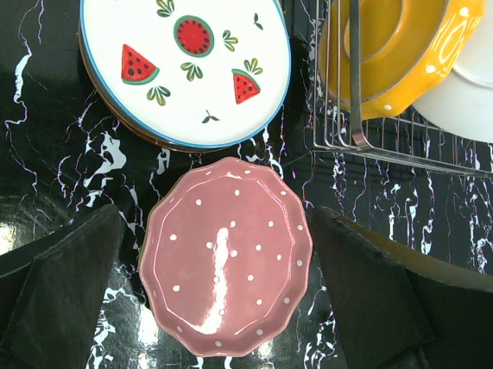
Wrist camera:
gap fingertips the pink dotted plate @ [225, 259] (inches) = 8
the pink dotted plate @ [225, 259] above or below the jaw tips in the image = below
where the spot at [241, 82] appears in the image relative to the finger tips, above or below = above
